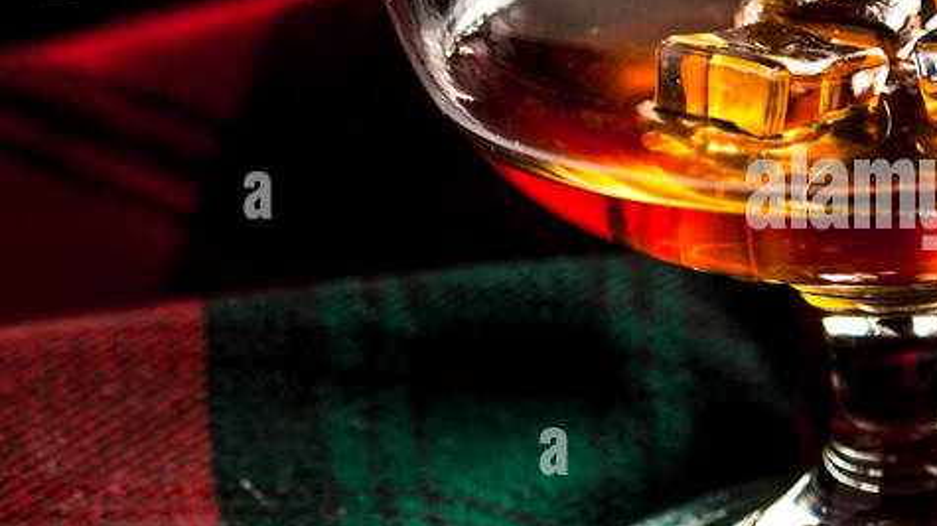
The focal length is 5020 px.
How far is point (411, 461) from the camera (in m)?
0.49
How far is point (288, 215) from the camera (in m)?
0.54
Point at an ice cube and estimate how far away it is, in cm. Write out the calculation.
Pixel: (766, 77)
Edges: (659, 79), (886, 77)
Size in pixels = sqrt((886 - 659)^2 + (79 - 77)^2) = 227 px
Real size: about 2.0 cm
Depth = focal length * real size / size in pixels = 5020 * 2.0 / 227 = 44.2 cm
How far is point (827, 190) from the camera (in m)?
0.44
